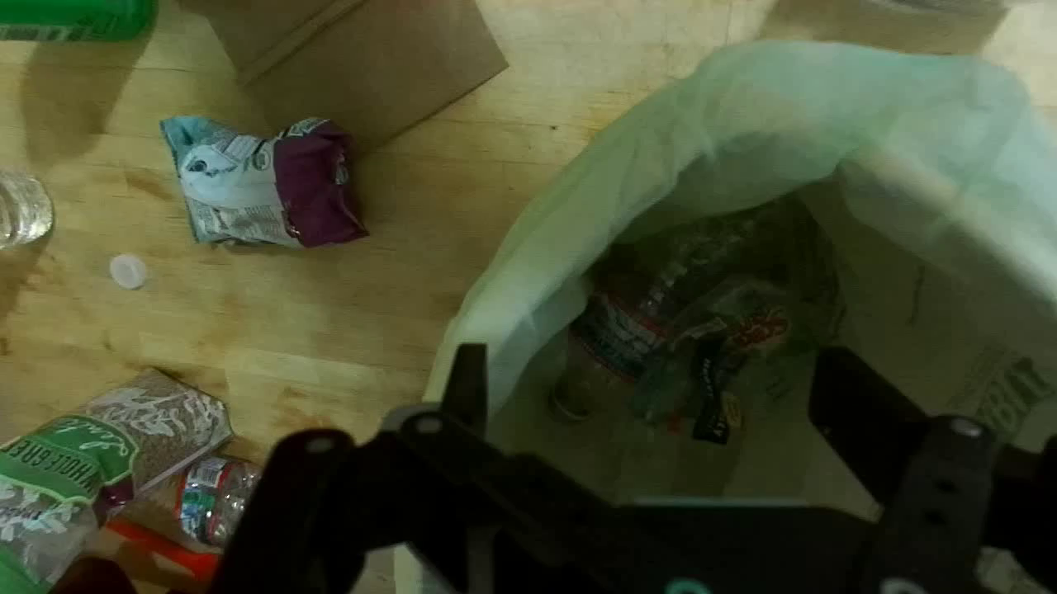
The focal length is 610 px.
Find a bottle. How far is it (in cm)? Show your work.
Pixel: (27, 215)
Opposite edges: (26, 175), (26, 242)
Span in pixels = 242 - 175 = 67 px
Physical span ~ 5.2 cm
Depth = focal length * physical span / span in pixels = 610 * 5.2 / 67 = 47.3 cm
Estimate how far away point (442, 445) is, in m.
0.109
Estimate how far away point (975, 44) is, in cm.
29.1
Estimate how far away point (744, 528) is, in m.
0.091
